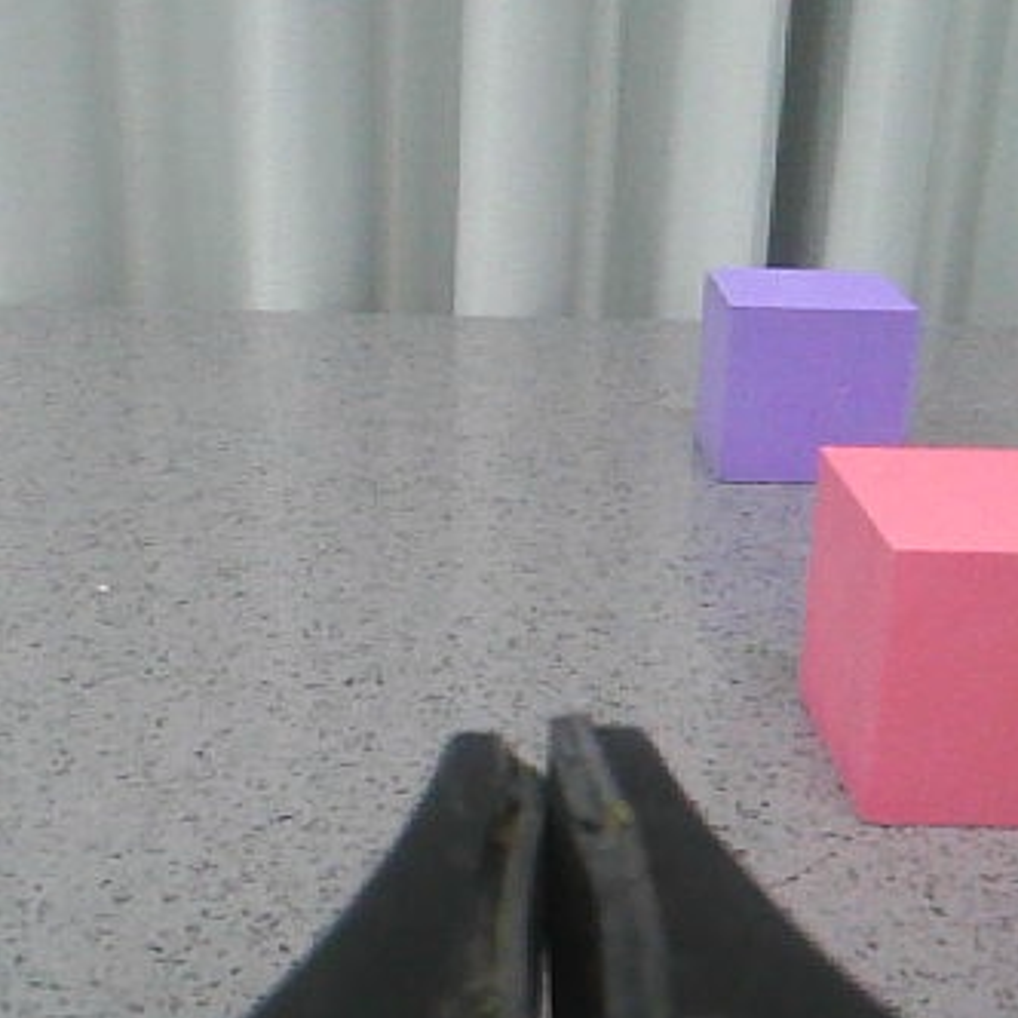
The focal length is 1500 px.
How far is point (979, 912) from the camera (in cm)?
27.9
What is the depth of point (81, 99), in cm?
68.8
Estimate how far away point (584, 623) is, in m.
0.389
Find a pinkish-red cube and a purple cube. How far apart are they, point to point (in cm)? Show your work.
Pinkish-red cube: pixel (991, 633), depth ≈ 29.0 cm
Purple cube: pixel (807, 372), depth ≈ 48.5 cm
Gap in the image plane ≈ 6.5 cm
Depth gap = 48.5 − 29.0 = 19.5 cm
Distance = √(gap in the image plane² + depth gap²) = √(6.5² + 19.5²) = 20.6 cm
